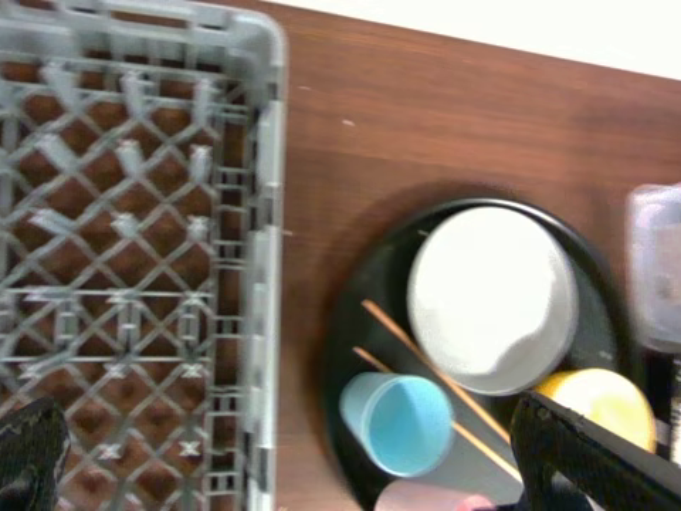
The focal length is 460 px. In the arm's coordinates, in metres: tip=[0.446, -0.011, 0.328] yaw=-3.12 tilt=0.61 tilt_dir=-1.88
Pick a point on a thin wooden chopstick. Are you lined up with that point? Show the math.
Thin wooden chopstick: at (369, 304)
Where the gripper would land if lowered vertically: (210, 335)
Error right in the picture ≈ 0.152 m
Error up in the picture ≈ 0.030 m
Picture right, in the arm's axes = (cos(yaw), sin(yaw)) = (cos(-3.12), sin(-3.12)) = (-1.000, -0.022)
Picture up, in the arm's axes = (-sin(yaw), cos(yaw)) = (0.022, -1.000)
Move = error right * picture right + error up * picture up = 0.152 * (-1.000, -0.022) + 0.030 * (0.022, -1.000) = (-0.151, -0.033) m
Target = tip + move = (0.446, -0.011) + (-0.151, -0.033) = (0.295, -0.044) m
Length of the move = sqrt((-0.151)^2 + (-0.033)^2) = 0.155 m
Lined up (within 0.02 m)? 0.155 >= 0.02, so no
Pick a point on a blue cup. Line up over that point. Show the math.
Blue cup: at (395, 405)
Where the gripper would land if lowered vertically: (210, 335)
Error right in the picture ≈ 0.162 m
Error up in the picture ≈ -0.061 m
Picture right, in the arm's axes = (cos(yaw), sin(yaw)) = (cos(-3.12), sin(-3.12)) = (-1.000, -0.022)
Picture up, in the arm's axes = (-sin(yaw), cos(yaw)) = (0.022, -1.000)
Move = error right * picture right + error up * picture up = 0.162 * (-1.000, -0.022) + (-0.061) * (0.022, -1.000) = (-0.163, 0.057) m
Target = tip + move = (0.446, -0.011) + (-0.163, 0.057) = (0.283, 0.046) m
Length of the move = sqrt((-0.163)^2 + 0.057^2) = 0.173 m
Lined up already (within 0.02 m)? 0.173 >= 0.02, so no
